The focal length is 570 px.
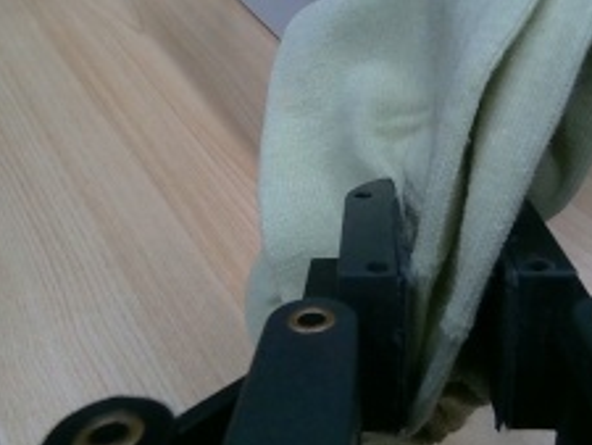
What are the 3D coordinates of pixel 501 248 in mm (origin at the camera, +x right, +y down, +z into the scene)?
(29, 4, 77)

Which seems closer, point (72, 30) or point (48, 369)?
point (48, 369)

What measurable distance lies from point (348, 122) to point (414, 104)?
1.5 cm

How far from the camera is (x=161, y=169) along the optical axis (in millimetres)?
260

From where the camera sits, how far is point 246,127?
0.887 ft

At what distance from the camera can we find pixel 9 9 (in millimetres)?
352

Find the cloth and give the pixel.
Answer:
(448, 122)

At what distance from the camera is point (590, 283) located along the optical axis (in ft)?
0.659

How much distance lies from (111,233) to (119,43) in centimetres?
12.9

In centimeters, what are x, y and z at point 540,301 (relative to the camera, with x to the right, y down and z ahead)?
(3.2, 1.0, 7.1)

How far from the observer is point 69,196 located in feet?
0.843

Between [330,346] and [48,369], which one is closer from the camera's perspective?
[330,346]

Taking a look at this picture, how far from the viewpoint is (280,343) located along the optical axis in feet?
0.215

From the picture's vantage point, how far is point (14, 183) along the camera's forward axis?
265mm

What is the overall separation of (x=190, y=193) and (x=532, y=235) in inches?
7.36

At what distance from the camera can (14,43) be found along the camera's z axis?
0.329 metres

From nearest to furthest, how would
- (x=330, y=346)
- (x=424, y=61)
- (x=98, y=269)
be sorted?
1. (x=330, y=346)
2. (x=424, y=61)
3. (x=98, y=269)

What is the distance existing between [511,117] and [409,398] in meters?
0.042
